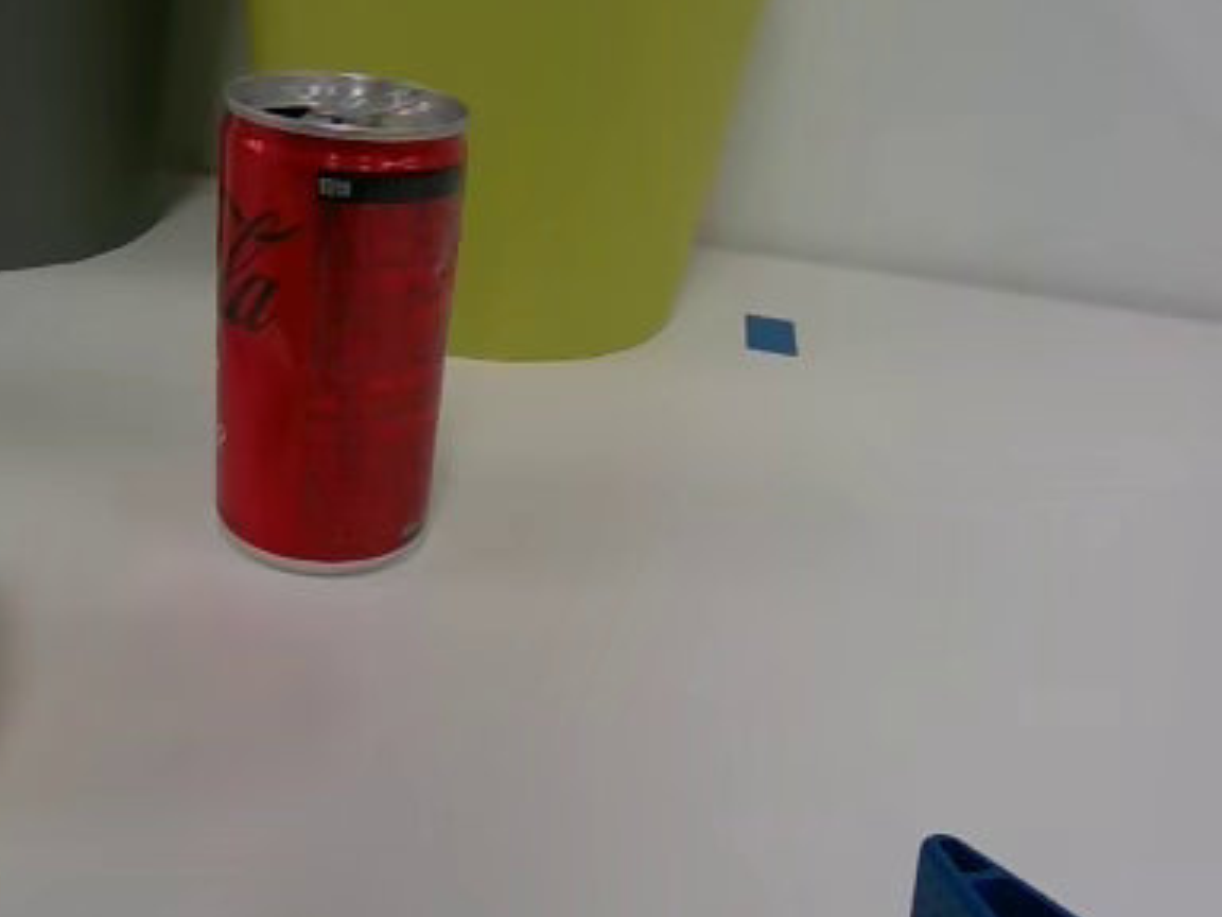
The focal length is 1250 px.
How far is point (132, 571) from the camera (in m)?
0.29
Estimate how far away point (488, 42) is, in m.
0.36
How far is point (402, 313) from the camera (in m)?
0.27
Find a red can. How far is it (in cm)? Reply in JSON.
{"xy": [338, 237], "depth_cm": 25.1}
